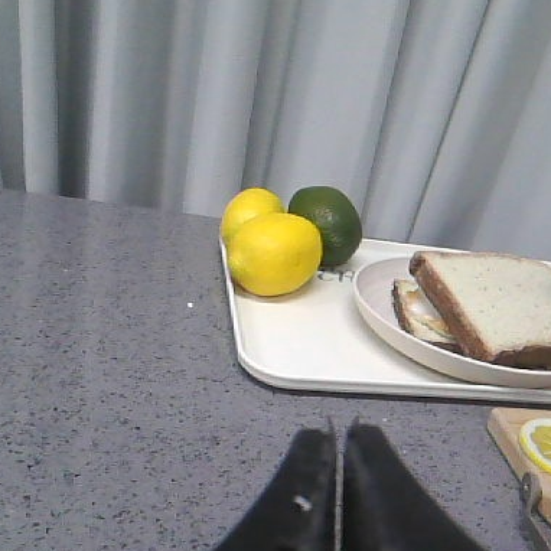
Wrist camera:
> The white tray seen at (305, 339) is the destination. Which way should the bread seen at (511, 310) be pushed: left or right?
left
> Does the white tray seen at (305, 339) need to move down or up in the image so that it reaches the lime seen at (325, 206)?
up
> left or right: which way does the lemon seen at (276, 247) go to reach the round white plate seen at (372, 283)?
right
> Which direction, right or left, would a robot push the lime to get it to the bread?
right
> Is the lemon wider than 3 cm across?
Yes
